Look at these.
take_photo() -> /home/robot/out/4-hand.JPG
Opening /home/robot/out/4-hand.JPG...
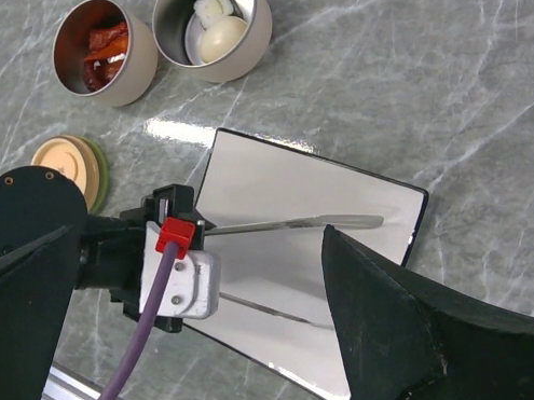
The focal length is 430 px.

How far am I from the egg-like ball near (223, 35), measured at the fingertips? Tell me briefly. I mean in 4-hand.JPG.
Roughly 33.1 cm.
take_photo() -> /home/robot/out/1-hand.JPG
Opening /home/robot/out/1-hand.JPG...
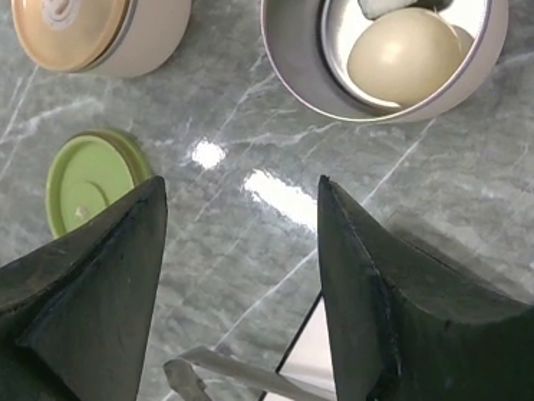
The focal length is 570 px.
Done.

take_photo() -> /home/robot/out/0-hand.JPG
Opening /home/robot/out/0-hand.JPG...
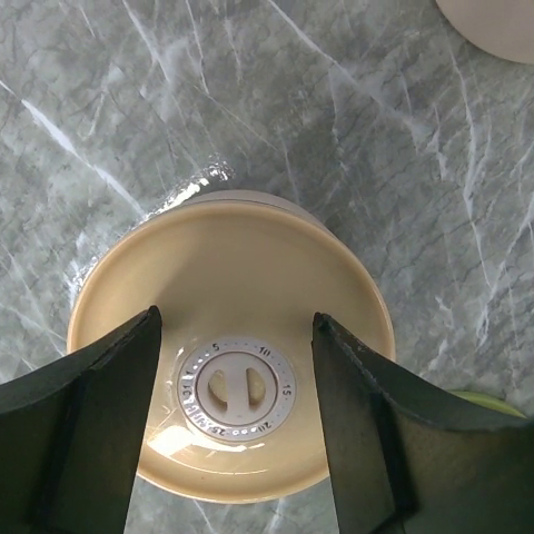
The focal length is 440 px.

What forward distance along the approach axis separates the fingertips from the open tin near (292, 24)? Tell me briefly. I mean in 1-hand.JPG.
I'd say 16.6 cm.
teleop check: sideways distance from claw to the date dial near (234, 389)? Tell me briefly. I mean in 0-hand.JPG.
0.1 cm left or so.
